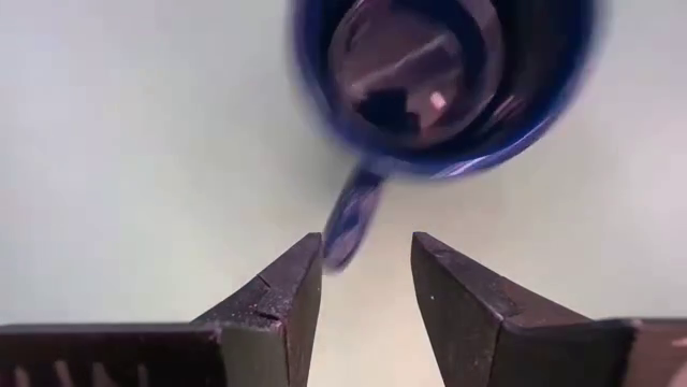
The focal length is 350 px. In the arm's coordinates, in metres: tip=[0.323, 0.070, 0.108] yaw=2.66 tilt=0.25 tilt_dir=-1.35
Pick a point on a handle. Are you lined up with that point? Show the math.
Handle: pixel (349, 219)
Spot straight below the gripper: (388, 191)
Error right in the image ≈ -0.015 m
Error up in the image ≈ -0.001 m
Image right, in the arm's axes = (cos(yaw), sin(yaw)) = (cos(2.66), sin(2.66)) = (-0.886, 0.463)
Image up, in the arm's axes = (-sin(yaw), cos(yaw)) = (-0.463, -0.886)
Move = error right × image right + error up × image up = -0.015 × (-0.886, 0.463) + (-0.001) × (-0.463, -0.886) = (0.014, -0.006) m
New position = tip + move = (0.323, 0.070) + (0.014, -0.006) = (0.337, 0.064) m
Length of the move = √(0.014² + (-0.006)²) = 0.015 m
Lined up (within 0.02 m)? 0.015 < 0.02, so yes
